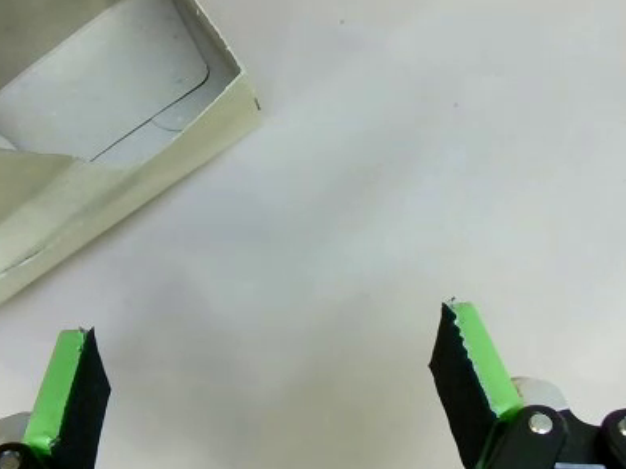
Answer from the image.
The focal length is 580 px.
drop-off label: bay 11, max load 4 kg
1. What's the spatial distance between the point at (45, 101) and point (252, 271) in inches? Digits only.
4.8
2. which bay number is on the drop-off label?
Bay 11
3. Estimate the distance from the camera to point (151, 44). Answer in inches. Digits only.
9.4
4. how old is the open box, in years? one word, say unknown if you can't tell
Unknown
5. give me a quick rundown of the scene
An open, pale cardboard box sits at the upper left on a plain whitish surface, partly cut off by the frame. Two black gripper jaws with green strips come in from the bottom corners, spread apart. The rest of the surface is mostly clear.
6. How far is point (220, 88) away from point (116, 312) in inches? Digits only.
4.2
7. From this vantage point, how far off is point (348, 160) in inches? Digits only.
9.5
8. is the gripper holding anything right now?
No, the jaws are empty.
